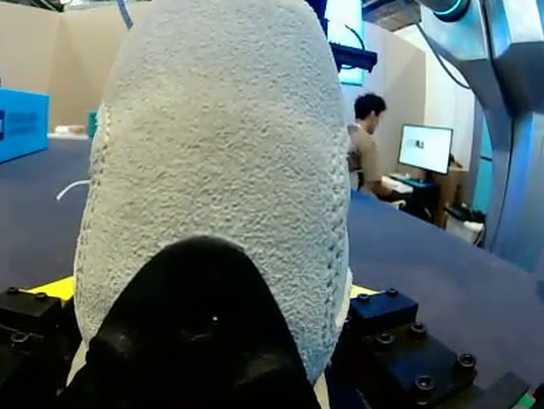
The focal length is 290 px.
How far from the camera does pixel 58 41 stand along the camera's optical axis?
5.745 ft

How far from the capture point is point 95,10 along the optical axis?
5.856 ft

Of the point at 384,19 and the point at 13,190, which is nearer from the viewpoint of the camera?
the point at 13,190

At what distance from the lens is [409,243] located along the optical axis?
0.895 feet

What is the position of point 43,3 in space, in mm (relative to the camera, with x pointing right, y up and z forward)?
(-4036, 3693, 3096)

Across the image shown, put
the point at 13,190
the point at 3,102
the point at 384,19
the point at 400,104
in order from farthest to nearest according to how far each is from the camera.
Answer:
the point at 384,19 → the point at 400,104 → the point at 3,102 → the point at 13,190

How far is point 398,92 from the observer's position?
7.970 feet

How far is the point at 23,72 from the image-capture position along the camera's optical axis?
1.60 metres

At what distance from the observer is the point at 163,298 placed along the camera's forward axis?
49 mm

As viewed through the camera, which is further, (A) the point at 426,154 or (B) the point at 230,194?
(A) the point at 426,154

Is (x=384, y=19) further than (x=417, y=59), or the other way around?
(x=384, y=19)

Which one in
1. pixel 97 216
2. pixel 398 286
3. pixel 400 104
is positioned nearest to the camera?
pixel 97 216

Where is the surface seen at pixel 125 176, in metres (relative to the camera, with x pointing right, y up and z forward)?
(-0.030, 0.005, 0.053)

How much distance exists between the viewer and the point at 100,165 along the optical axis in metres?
0.06

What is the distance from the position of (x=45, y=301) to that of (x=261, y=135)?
75mm

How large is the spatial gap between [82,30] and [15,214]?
2633 millimetres

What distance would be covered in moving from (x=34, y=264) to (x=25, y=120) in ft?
1.65

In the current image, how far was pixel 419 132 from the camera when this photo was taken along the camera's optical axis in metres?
2.29

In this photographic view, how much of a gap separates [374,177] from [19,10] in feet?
10.38

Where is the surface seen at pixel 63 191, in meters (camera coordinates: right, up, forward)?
(-0.241, 0.009, 0.276)

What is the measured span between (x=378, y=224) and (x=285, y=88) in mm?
301

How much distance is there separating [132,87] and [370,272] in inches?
7.93

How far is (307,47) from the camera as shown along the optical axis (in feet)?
0.21
